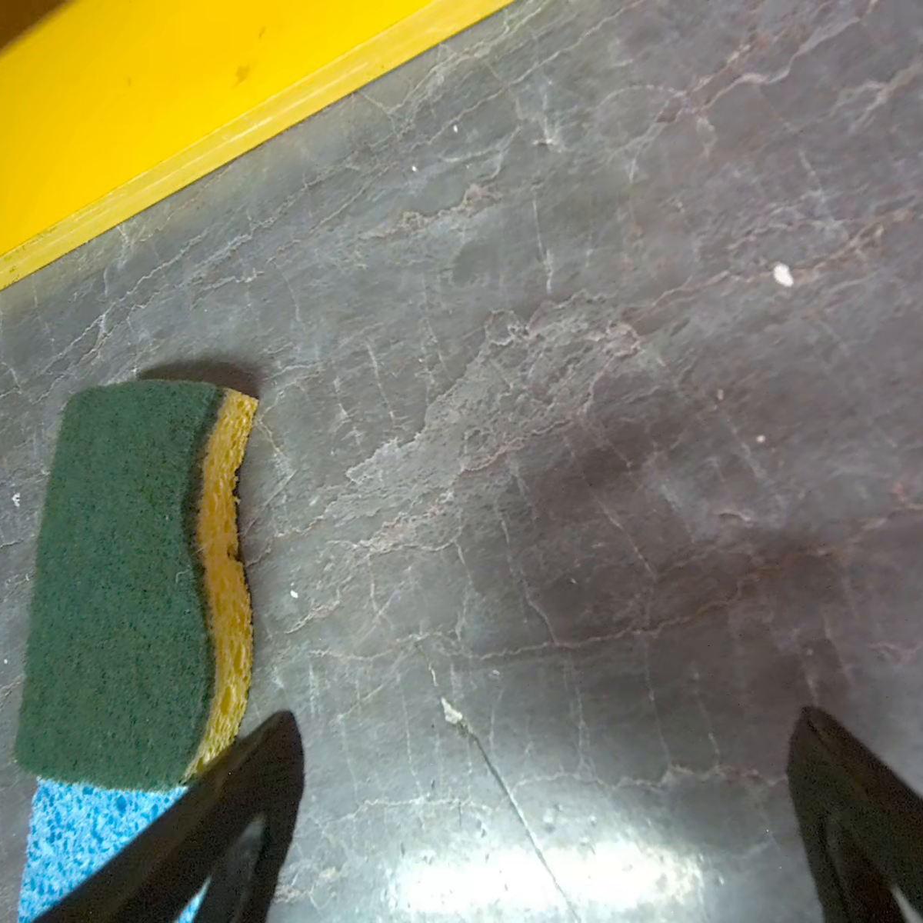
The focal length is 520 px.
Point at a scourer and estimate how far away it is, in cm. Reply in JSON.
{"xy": [140, 604], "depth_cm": 15.1}
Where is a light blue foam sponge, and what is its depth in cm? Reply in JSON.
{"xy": [88, 821], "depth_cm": 15.5}
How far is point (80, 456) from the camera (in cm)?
16.9
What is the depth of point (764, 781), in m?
0.117
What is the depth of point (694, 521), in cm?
13.0
